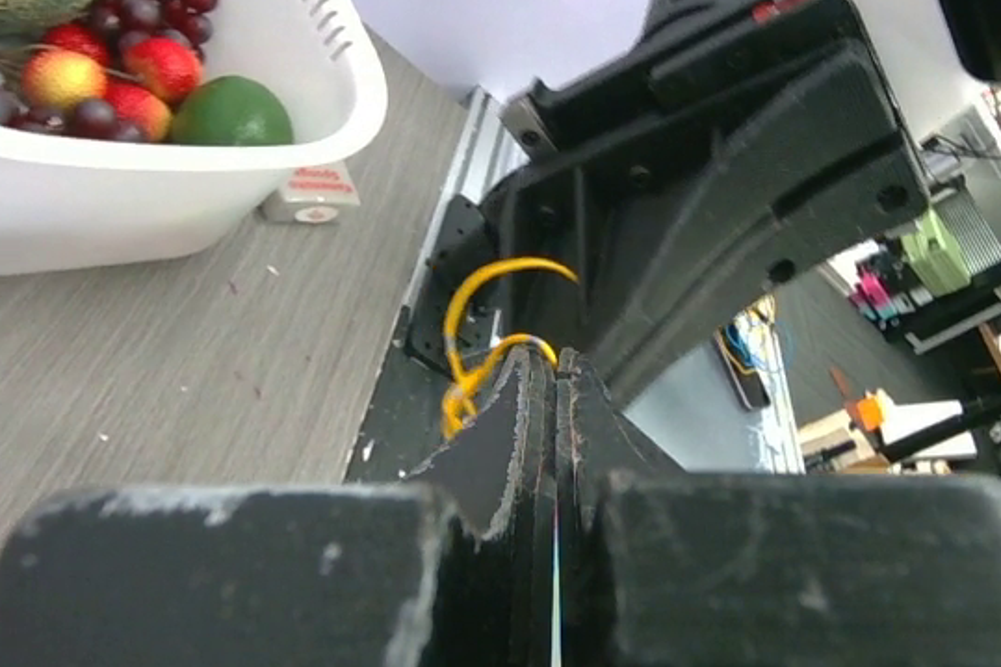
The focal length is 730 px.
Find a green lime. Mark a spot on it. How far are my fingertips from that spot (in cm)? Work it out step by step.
Where the fingertips would meet: pixel (551, 359), depth ≈ 14.9 cm
Green lime: pixel (229, 108), depth ≈ 40.8 cm
Ahead = object depth − fingertip depth = 40.8 − 14.9 = 25.9 cm
Right of the fingertips ≈ -18.8 cm
Down from the fingertips ≈ -10.9 cm
Distance = √(ahead² + right² + down²) = √(25.9² + (-18.8)² + (-10.9)²) = 33.8 cm
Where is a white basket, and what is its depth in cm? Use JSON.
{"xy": [56, 201], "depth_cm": 30.0}
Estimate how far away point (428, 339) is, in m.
0.553
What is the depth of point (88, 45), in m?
0.427
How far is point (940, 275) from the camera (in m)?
4.391
